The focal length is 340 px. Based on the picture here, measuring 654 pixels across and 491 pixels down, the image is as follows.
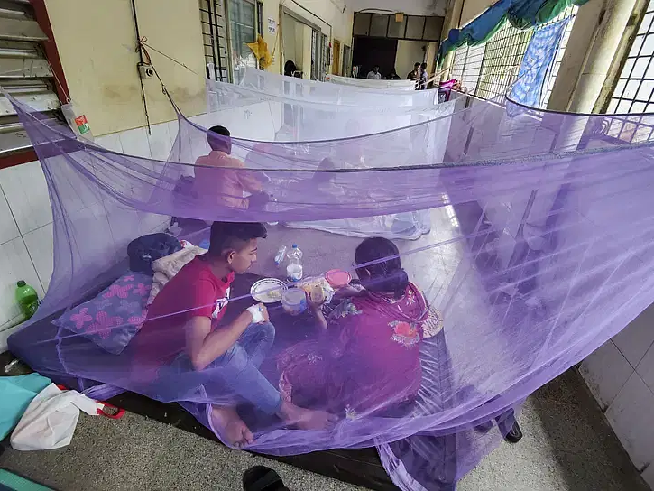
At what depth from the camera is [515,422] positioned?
131cm

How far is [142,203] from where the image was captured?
3.76 ft

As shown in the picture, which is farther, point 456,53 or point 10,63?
point 456,53

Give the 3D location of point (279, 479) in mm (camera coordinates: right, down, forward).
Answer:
(-153, 757, 1101)

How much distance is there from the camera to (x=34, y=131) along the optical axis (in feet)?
3.75

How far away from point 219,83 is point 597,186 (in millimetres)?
2427

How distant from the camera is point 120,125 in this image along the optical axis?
6.38 feet

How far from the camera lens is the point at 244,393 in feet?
3.73

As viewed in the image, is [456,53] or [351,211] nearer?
[351,211]

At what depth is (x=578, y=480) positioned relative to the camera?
117 centimetres

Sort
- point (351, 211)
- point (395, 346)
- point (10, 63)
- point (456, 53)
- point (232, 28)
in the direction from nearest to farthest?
1. point (351, 211)
2. point (395, 346)
3. point (10, 63)
4. point (232, 28)
5. point (456, 53)

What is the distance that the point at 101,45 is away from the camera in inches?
69.7

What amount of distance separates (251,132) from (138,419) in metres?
2.35

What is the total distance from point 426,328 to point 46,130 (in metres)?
1.50

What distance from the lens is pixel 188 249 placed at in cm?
165

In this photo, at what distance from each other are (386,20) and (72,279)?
33.4 ft

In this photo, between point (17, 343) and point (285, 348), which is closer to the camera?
point (285, 348)

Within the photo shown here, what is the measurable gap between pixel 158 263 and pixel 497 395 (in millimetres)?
1488

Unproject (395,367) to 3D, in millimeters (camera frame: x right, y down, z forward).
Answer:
(225, 399, 1100)

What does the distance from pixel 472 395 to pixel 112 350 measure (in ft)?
4.23

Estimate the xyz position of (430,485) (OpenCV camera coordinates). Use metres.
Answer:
(0.33, 0.76, 1.07)

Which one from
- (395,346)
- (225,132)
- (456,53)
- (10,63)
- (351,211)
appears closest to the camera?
(351,211)

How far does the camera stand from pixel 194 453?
1.19 meters
